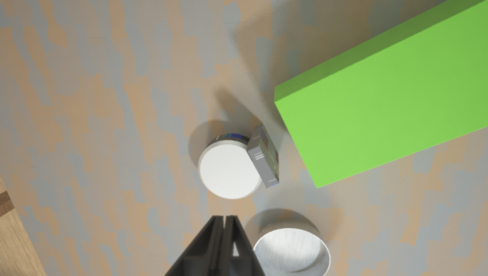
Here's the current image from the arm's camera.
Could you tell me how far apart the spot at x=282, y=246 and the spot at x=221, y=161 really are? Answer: 18 centimetres.
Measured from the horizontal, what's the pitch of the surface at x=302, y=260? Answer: 0 degrees.
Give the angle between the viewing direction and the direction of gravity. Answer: 21 degrees.
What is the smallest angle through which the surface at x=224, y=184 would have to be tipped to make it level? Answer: 0 degrees.
